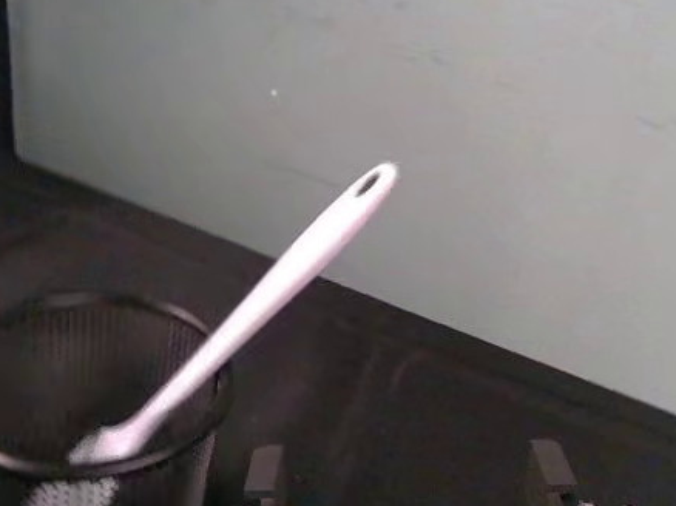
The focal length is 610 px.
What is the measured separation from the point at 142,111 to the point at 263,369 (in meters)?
0.588

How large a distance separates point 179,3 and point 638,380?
29.42 inches

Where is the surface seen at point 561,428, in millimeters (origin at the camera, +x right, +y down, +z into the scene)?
(140, 110, 377)

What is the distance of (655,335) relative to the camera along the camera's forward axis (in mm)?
716

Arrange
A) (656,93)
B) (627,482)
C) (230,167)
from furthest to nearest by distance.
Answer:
(230,167) → (656,93) → (627,482)

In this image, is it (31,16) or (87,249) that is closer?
(87,249)

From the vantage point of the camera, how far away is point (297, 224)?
830mm

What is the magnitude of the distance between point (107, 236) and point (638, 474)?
39.4cm

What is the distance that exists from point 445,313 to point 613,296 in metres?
0.211

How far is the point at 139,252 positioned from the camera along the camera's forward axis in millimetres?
452

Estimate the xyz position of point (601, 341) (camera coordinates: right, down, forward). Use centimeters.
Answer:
(32.8, 11.1, 74.3)

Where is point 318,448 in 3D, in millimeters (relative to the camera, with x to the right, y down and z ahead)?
(-10, 106, 334)

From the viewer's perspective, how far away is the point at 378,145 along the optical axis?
74.5cm

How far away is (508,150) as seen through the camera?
0.690m

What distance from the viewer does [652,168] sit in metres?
0.642

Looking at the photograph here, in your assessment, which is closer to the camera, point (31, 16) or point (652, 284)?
point (652, 284)

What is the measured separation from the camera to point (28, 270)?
1.346ft

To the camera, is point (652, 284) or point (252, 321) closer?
point (252, 321)

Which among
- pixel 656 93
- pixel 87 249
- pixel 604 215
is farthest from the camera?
pixel 604 215

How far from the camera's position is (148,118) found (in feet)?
2.791

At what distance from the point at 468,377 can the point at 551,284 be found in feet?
1.245

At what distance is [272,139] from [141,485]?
0.647 m

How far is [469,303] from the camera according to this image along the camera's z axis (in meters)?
0.787
